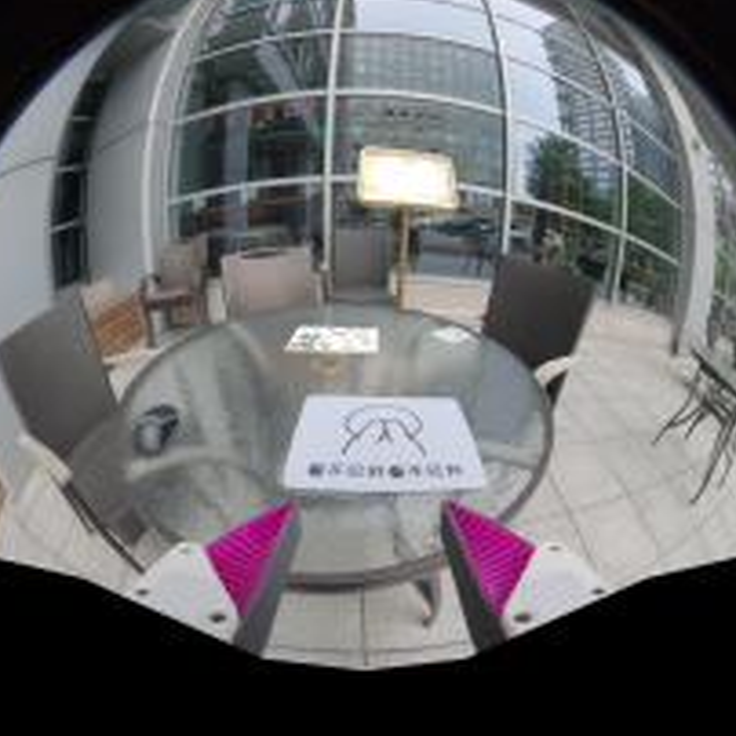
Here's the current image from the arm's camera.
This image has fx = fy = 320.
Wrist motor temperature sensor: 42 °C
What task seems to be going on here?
The gripper seems to be reaching toward items on a round outdoor table, though the exact task isn't clear.
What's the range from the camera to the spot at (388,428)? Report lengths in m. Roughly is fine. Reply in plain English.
Looking through the camera, the spot at (388,428) is about 0.5 meters away.
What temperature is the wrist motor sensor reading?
The wrist motor sensor reads 42 °C.
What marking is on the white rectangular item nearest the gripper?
A black line drawing above Chinese characters.
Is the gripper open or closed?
The gripper is open.
